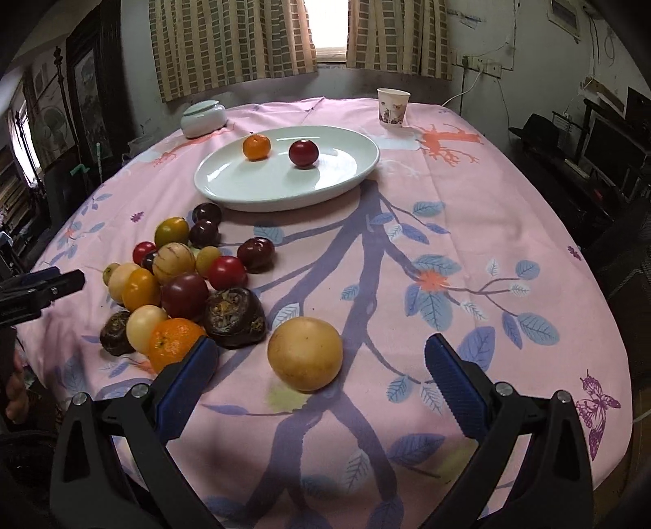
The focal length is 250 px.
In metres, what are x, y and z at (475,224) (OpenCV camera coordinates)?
(0.166, -0.045, 0.231)

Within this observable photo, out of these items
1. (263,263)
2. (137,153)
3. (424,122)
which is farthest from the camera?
(137,153)

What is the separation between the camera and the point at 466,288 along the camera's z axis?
17.7 centimetres

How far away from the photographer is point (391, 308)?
175mm

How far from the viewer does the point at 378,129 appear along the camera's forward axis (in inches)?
17.86

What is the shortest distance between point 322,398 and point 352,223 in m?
0.171

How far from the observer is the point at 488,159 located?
334 mm

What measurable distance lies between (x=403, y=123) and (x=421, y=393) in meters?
0.544

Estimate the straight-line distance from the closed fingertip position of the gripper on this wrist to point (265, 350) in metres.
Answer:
0.055

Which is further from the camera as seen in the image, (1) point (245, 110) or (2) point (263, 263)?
(1) point (245, 110)

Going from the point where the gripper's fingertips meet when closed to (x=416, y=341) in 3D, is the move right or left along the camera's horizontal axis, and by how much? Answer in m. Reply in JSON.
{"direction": "right", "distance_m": 0.062}

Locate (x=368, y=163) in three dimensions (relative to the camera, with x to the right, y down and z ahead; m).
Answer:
(0.060, -0.132, 0.300)

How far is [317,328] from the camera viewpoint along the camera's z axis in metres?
0.139

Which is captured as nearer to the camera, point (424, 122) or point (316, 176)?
point (316, 176)

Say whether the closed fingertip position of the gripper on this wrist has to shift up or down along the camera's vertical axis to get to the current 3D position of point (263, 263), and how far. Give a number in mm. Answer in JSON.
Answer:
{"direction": "up", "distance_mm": 39}

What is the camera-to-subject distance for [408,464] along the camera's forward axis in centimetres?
9.1

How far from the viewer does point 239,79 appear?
0.911 metres

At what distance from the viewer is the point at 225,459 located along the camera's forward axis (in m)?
0.092

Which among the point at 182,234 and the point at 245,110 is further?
the point at 245,110

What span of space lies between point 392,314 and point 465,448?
0.106 metres

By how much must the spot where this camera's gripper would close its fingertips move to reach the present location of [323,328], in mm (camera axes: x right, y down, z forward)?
(-1, -1, 12)

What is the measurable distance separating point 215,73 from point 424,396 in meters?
1.512

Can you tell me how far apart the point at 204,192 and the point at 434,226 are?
25.4 centimetres

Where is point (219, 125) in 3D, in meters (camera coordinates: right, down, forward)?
(-0.285, -0.392, 0.574)

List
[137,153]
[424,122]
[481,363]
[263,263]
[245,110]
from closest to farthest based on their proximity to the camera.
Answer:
[481,363]
[263,263]
[424,122]
[245,110]
[137,153]

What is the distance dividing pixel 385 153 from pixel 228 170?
24.7 centimetres

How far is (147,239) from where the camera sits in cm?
25.9
